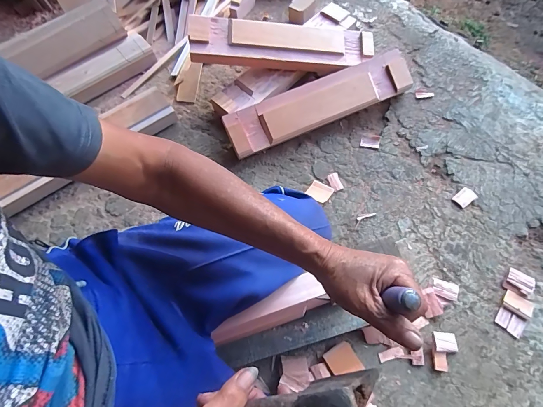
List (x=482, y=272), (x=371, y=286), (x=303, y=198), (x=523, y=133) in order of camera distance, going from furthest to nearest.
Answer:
1. (x=523, y=133)
2. (x=482, y=272)
3. (x=303, y=198)
4. (x=371, y=286)

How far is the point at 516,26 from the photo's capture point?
1131mm

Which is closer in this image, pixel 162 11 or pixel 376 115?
pixel 376 115

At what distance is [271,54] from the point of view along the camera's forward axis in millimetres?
839

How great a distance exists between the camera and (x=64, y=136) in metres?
0.269

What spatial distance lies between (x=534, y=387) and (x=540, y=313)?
0.459 feet

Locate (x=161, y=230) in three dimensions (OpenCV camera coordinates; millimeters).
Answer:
(-162, 39, 473)

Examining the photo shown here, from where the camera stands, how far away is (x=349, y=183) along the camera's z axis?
801mm

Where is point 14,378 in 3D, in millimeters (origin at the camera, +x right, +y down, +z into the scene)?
(-206, 140, 258)

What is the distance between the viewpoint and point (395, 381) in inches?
24.06

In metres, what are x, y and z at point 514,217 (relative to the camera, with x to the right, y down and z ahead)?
(0.549, 0.032, 0.729)

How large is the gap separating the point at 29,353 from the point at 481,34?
4.725ft

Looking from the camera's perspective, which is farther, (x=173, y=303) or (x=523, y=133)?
(x=523, y=133)

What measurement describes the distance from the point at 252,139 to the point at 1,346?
0.649 meters

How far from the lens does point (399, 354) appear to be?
2.050 feet

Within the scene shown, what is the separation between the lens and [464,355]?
0.625 meters

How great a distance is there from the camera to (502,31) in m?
1.116

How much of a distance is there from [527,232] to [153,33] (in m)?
1.168

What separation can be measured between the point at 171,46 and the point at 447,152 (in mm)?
884

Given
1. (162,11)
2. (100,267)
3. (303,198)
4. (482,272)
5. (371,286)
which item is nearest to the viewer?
(371,286)

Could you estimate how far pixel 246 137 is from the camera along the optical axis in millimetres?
798

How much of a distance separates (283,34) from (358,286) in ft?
2.451

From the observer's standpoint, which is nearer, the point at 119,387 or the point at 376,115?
the point at 119,387
